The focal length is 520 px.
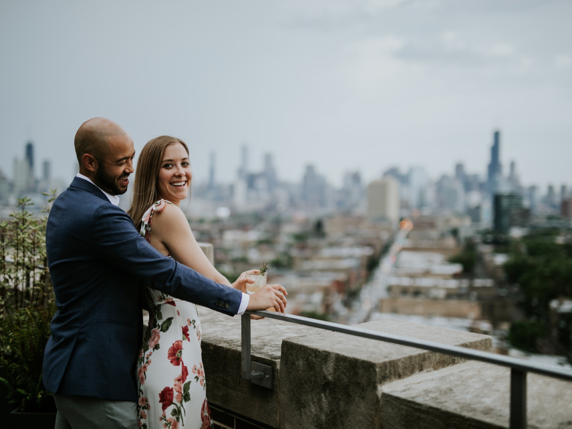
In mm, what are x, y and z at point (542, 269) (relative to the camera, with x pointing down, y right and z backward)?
(5034, 23608, -48183)

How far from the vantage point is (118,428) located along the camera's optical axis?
1.48 m

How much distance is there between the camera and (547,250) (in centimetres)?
6034

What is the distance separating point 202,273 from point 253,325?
944mm

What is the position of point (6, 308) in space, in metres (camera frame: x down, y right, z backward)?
(0.52, -1.56, -2.86)

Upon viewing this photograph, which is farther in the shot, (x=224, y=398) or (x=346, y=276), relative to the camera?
(x=346, y=276)

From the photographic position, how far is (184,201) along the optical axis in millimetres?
1990

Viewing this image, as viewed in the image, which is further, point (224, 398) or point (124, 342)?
point (224, 398)

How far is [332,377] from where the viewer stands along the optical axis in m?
1.55

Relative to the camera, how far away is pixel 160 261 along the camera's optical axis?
4.71ft

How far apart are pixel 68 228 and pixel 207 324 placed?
1230 mm

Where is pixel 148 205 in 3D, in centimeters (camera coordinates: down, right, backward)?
(-3, -46, -172)

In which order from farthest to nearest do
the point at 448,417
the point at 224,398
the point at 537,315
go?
the point at 537,315 > the point at 224,398 > the point at 448,417

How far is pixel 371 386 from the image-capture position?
57.0 inches

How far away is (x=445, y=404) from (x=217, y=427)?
3.66 ft

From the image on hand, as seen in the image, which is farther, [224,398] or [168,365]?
[224,398]

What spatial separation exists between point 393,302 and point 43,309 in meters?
49.7

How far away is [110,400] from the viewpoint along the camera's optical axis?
4.80ft

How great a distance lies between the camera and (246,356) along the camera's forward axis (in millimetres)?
1853

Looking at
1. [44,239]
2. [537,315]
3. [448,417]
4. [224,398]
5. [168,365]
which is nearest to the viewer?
[448,417]

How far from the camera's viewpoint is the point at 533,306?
162ft

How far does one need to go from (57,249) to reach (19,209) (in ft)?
6.40

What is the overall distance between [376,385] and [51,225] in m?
1.01
